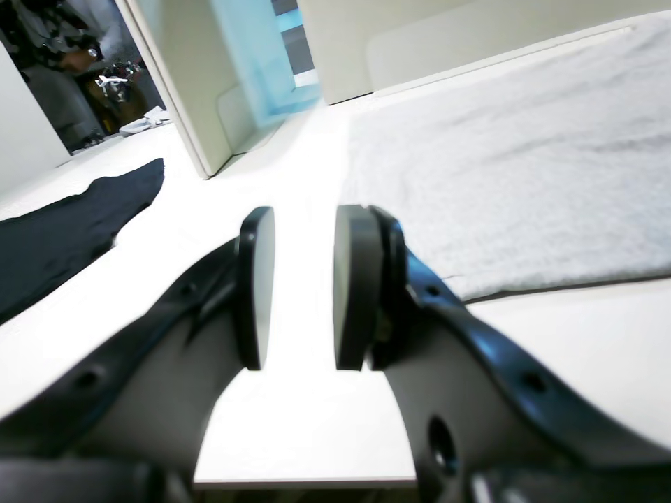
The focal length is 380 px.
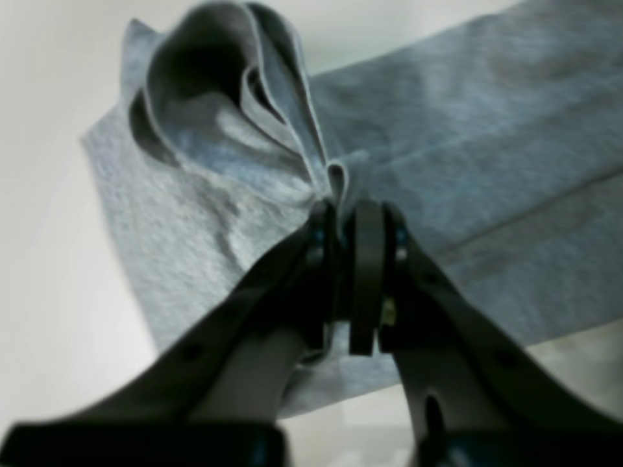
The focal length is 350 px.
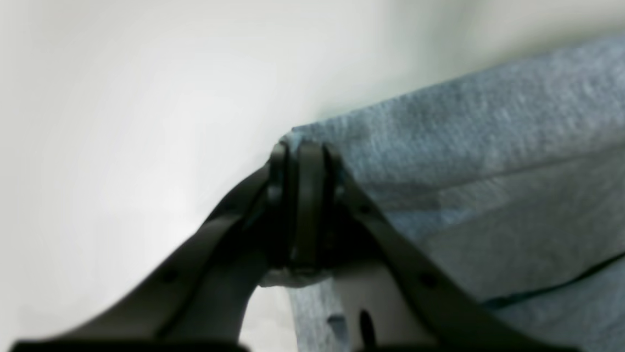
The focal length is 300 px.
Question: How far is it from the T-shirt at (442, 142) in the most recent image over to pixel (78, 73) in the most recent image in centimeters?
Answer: About 18.7 centimetres

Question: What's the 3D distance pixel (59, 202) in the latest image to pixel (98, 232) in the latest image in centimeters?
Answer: About 2.5 centimetres

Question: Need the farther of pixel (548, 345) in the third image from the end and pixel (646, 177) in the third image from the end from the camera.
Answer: Pixel (646, 177) in the third image from the end

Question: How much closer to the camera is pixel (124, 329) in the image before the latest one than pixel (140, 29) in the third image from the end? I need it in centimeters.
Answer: 21.1 centimetres

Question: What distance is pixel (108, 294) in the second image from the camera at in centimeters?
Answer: About 20.5 centimetres

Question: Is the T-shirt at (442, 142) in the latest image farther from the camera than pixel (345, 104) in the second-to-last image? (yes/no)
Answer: No

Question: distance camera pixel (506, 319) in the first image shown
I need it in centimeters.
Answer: About 20.1 centimetres

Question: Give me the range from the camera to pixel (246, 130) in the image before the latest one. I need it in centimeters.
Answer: About 16.5 centimetres

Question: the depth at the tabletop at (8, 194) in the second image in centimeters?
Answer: About 21.0 centimetres

